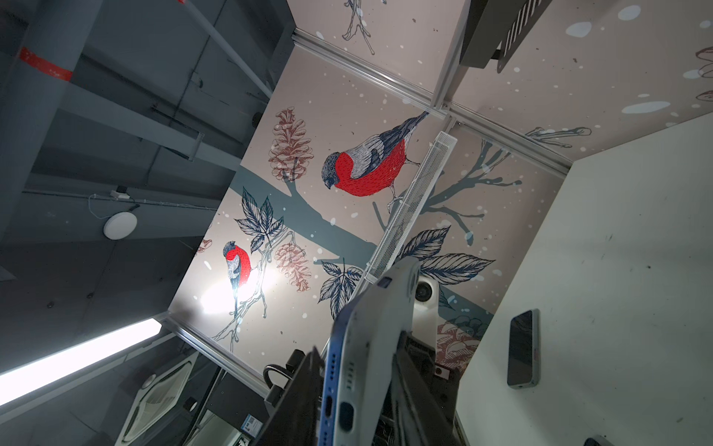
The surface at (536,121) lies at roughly 65.7 centimeters from the camera.
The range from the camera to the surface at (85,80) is 189.9 centimeters.
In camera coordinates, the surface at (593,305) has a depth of 42.9 centimeters.
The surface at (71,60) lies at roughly 119.1 centimeters from the camera.
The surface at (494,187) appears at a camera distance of 77.8 centimeters.
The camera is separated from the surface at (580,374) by 39.4 centimeters.
